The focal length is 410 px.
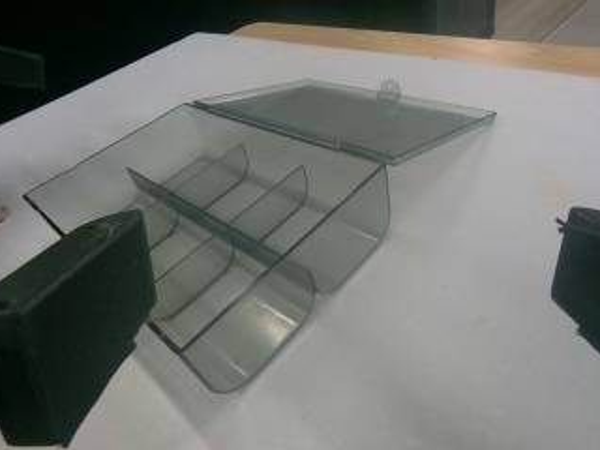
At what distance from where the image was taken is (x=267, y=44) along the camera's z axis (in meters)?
0.504

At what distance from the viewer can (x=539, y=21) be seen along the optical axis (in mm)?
1964

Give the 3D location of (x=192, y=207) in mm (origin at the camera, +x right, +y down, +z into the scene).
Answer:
(-61, -10, 238)

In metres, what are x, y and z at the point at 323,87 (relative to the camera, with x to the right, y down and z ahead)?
(0.022, -0.126, 0.371)

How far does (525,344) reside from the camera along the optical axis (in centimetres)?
15.7

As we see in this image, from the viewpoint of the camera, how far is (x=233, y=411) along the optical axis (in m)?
0.168

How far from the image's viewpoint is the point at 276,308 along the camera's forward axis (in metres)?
0.169

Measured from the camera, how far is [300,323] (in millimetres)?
188

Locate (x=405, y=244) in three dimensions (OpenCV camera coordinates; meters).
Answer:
(0.056, 0.010, 0.211)

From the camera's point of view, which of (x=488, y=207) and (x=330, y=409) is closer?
(x=330, y=409)

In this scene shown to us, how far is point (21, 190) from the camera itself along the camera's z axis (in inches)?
14.27

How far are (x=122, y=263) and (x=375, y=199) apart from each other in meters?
0.141

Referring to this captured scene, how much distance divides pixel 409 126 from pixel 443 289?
0.452ft

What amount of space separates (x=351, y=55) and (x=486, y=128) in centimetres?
19.9

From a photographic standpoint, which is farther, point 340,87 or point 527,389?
point 340,87

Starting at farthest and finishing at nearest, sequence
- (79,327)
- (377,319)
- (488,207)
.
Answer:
(488,207) → (377,319) → (79,327)

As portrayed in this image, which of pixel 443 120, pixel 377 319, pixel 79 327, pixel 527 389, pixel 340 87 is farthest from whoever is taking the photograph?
pixel 340 87

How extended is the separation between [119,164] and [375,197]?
0.185 metres

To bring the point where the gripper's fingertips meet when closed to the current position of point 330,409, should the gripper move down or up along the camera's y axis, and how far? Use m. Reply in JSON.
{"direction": "down", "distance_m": 0.065}

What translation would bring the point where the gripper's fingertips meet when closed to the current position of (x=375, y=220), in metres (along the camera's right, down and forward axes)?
(0.022, -0.009, 0.089)

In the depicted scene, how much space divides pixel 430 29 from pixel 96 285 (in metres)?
1.662

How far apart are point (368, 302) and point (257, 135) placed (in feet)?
0.422

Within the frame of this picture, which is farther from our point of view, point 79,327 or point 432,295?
point 432,295

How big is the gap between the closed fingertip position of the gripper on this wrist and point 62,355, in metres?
0.073

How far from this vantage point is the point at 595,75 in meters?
0.321

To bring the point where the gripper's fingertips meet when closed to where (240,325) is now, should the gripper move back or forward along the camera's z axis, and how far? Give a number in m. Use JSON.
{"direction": "forward", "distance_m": 0.045}

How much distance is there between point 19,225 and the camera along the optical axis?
1.048 feet
